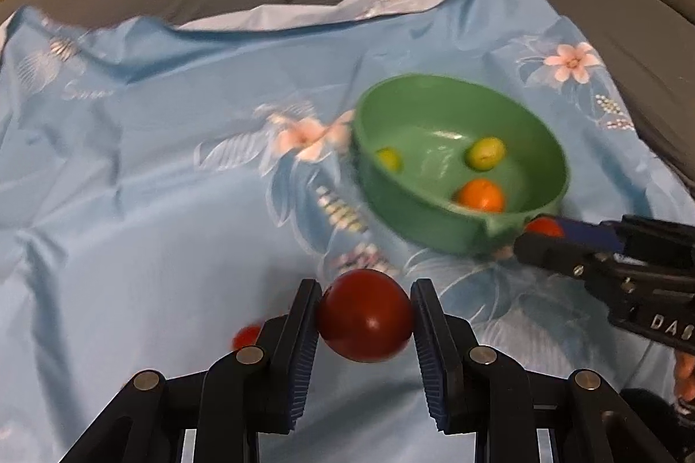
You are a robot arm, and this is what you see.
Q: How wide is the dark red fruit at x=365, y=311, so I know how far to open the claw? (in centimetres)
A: 3.0 cm
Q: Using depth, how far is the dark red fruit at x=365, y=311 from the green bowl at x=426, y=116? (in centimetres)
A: 32.3 cm
